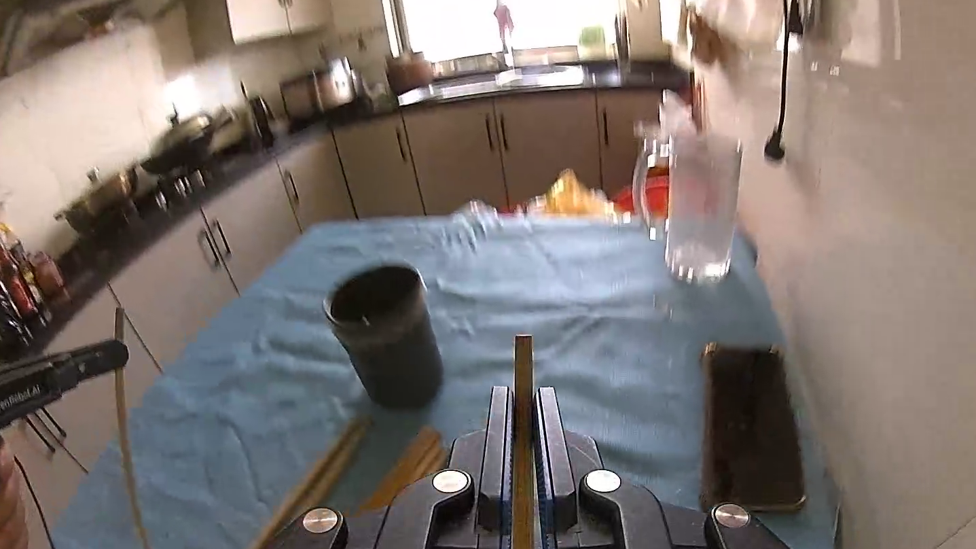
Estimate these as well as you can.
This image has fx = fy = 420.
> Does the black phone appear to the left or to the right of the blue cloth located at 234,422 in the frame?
right
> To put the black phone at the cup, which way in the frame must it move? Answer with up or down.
up
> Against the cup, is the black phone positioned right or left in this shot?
right
